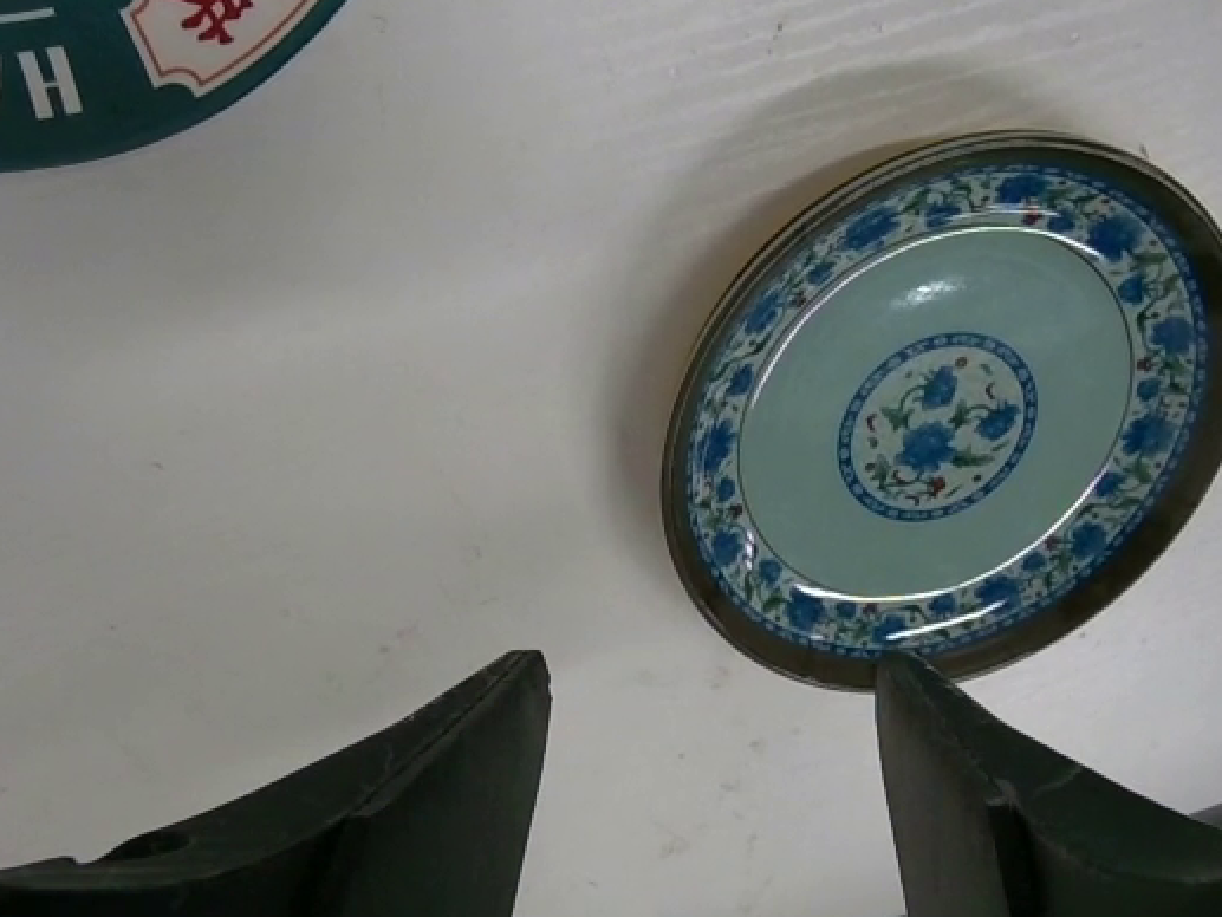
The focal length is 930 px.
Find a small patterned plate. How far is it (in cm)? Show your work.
Pixel: (958, 412)
Opposite edges: (729, 635), (1177, 187)
Span in the image = sqrt((1177 - 729)**2 + (635 - 187)**2) = 634 px
Actual span ~ 14.6 cm
Depth = focal length * actual span / span in the image = 930 * 14.6 / 634 = 21.4 cm
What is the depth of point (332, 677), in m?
0.250
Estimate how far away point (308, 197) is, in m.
0.182
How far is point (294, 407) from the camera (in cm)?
20.6
